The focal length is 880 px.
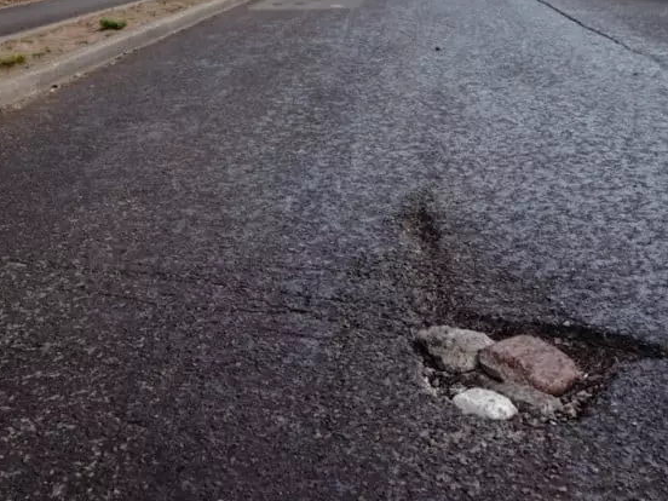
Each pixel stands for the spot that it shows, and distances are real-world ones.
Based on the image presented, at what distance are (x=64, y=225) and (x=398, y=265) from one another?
1660 mm

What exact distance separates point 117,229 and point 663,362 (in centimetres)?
250

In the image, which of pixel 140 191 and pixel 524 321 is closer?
pixel 524 321

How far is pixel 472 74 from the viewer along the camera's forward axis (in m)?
8.21

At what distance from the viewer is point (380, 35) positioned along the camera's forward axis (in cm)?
1125

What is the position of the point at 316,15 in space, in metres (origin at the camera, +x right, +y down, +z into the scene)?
(-0.27, -3.71, 13.98)

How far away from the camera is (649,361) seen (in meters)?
2.79

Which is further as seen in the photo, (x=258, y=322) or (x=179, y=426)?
(x=258, y=322)

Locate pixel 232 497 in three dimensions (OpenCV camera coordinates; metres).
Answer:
(-0.25, 0.61, 2.15)

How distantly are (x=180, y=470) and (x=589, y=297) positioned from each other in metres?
1.73

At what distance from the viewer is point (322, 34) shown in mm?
11422

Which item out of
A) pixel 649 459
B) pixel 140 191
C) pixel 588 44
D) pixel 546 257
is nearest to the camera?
pixel 649 459

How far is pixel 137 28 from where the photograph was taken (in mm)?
10941

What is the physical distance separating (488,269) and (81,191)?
7.70ft

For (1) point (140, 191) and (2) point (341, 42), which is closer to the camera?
(1) point (140, 191)

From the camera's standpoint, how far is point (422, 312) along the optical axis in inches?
124

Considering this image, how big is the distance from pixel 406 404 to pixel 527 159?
3.01m

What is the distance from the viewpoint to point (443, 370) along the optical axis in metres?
2.75

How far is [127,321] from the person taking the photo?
3147 mm

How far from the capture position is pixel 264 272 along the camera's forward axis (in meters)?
3.56

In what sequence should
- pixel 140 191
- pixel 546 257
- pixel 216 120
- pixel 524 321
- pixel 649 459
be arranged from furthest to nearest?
pixel 216 120 → pixel 140 191 → pixel 546 257 → pixel 524 321 → pixel 649 459

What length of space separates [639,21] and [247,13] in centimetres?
609

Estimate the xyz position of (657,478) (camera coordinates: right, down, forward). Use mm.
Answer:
(823, 580, 2202)
